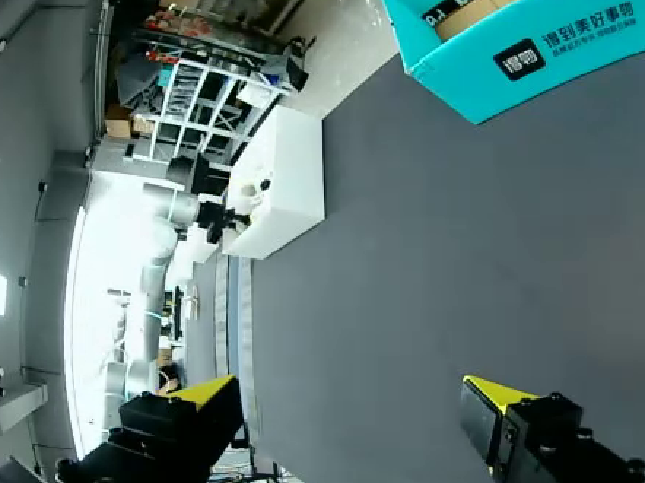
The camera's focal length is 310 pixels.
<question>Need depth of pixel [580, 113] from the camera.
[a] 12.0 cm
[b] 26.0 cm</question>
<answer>[b] 26.0 cm</answer>
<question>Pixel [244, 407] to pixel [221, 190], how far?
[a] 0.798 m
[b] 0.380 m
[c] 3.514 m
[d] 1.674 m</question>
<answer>[c] 3.514 m</answer>
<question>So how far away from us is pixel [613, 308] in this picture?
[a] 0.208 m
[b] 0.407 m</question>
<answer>[a] 0.208 m</answer>
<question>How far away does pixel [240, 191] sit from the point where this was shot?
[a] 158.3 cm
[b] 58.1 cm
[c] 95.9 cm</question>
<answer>[c] 95.9 cm</answer>
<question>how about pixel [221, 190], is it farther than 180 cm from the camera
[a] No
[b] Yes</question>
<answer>[b] Yes</answer>
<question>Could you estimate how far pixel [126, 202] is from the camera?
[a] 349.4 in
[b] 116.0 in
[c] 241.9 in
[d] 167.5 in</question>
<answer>[d] 167.5 in</answer>
